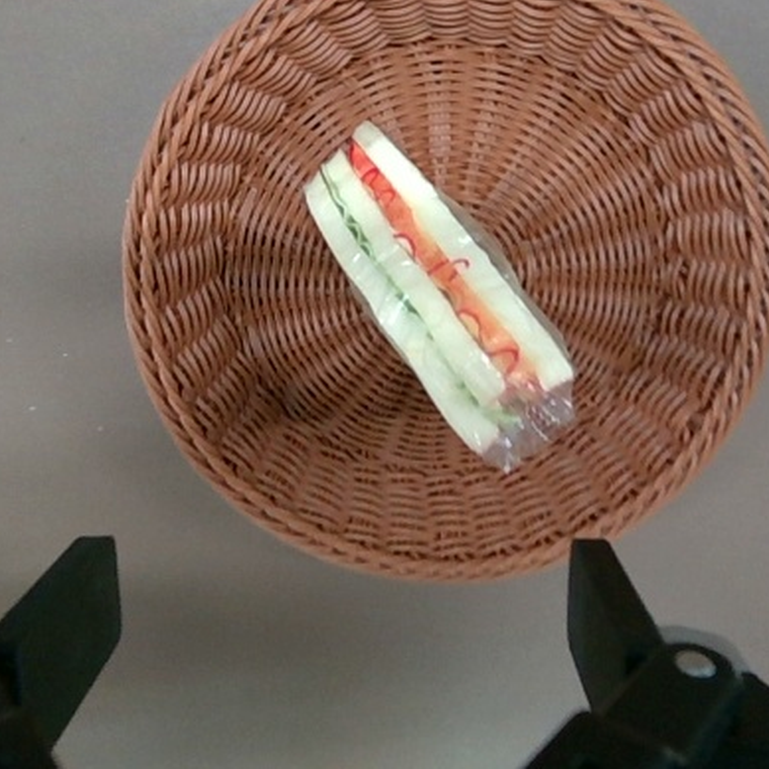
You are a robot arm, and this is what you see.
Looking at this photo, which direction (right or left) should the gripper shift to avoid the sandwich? Left
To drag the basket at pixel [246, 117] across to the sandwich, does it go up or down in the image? Down
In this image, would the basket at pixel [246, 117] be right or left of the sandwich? Left
